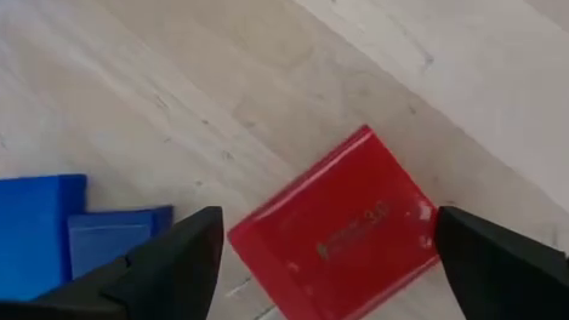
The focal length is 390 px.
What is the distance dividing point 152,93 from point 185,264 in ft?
0.288

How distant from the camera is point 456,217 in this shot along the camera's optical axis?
0.308 feet

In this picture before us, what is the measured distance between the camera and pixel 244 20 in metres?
0.141

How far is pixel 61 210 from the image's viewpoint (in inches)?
5.41

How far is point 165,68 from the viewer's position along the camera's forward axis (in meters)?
0.147

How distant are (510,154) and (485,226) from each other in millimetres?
49

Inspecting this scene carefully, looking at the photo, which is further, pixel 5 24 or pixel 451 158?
pixel 5 24

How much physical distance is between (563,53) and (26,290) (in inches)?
7.69

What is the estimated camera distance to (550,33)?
0.401ft

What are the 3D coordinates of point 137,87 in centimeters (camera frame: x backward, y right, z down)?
(-14.9, -5.5, -2.7)

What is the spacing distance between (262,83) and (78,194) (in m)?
0.078

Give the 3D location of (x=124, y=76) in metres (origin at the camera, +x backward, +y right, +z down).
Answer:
(-0.150, -0.061, -0.032)

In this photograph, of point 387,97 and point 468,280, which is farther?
point 387,97

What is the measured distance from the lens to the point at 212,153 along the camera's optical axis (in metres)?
0.143

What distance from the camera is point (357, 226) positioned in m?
0.106

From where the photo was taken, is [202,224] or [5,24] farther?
[5,24]

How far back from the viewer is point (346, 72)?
0.440ft

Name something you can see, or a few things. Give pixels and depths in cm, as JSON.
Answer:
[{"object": "red charger", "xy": [334, 235], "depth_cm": 10.7}]
